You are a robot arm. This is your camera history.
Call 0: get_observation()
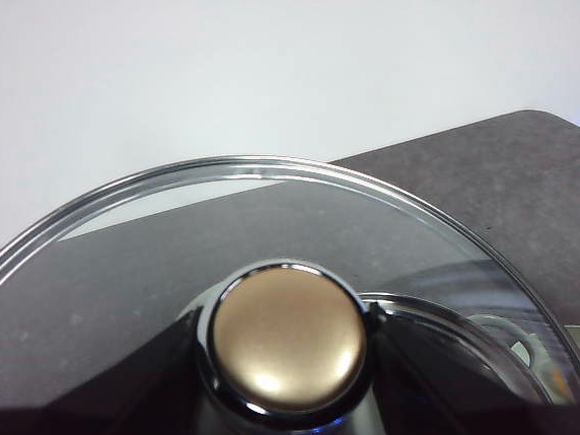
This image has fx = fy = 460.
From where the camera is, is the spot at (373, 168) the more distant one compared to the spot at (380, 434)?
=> Yes.
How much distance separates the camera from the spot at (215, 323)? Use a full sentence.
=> The camera sees the spot at (215, 323) at a depth of 10.6 cm.
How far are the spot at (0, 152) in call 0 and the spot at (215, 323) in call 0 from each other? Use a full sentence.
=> Taking depth into account, the spot at (0, 152) in call 0 and the spot at (215, 323) in call 0 are 68.4 cm apart.
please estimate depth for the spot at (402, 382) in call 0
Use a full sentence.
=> The distance from the camera to the spot at (402, 382) in call 0 is 9.6 cm.
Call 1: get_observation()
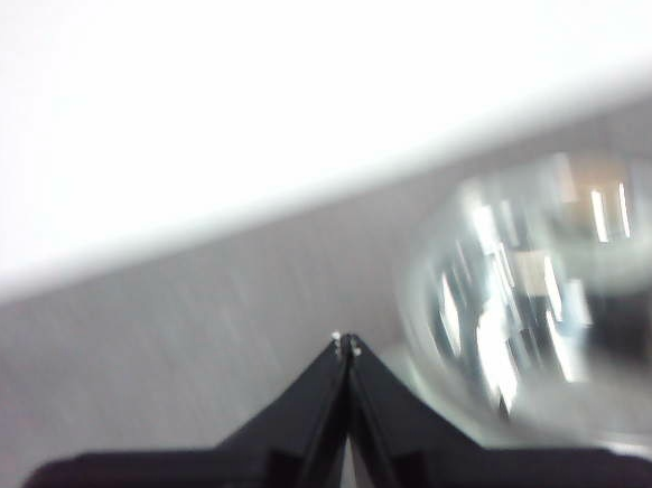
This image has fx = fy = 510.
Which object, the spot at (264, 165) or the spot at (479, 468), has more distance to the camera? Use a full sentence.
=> As for the spot at (264, 165) and the spot at (479, 468), the farther away is the spot at (264, 165).
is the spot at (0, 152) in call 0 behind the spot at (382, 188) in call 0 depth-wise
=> Yes.
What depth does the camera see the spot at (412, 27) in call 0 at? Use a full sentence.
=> In camera coordinates, the spot at (412, 27) in call 0 has a depth of 79.7 cm.
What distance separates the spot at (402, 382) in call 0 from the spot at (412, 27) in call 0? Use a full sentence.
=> The real-world distance between the spot at (402, 382) in call 0 and the spot at (412, 27) in call 0 is approximately 80.9 cm.
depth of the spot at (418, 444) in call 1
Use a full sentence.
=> The camera is separated from the spot at (418, 444) in call 1 by 7.8 cm.
